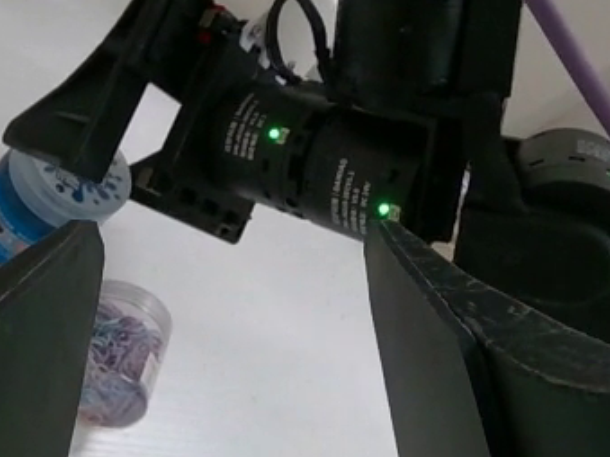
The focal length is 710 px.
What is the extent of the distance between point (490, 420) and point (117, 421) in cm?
31.5

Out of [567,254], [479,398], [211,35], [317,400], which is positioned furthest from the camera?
[317,400]

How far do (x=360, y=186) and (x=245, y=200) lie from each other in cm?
9.6

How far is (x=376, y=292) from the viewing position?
0.138 meters

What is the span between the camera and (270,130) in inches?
11.64

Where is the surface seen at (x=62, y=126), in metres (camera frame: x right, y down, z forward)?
(-0.112, -0.047, 0.315)

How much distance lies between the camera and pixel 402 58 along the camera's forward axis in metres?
0.252

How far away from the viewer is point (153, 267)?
46.3 centimetres

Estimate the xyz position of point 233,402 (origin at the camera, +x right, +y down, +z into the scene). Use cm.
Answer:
(-4.7, 11.0, 46.3)

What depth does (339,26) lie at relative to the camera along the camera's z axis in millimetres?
261

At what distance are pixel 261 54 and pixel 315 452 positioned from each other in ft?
0.961

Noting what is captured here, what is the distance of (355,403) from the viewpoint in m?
0.561

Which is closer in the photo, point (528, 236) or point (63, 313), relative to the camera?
point (63, 313)

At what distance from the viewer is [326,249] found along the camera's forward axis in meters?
0.636

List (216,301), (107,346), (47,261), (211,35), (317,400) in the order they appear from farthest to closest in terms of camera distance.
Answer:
(317,400)
(216,301)
(107,346)
(211,35)
(47,261)

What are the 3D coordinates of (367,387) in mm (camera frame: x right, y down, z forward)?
(49, 126, 584)

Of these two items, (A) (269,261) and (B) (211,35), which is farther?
(A) (269,261)

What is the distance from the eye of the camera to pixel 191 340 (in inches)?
18.07

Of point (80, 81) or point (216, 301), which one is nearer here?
point (80, 81)

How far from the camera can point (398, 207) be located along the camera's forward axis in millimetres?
266

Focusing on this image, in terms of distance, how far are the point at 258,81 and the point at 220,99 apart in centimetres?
2.4

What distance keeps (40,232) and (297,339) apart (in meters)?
0.243

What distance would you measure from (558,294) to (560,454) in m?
0.204
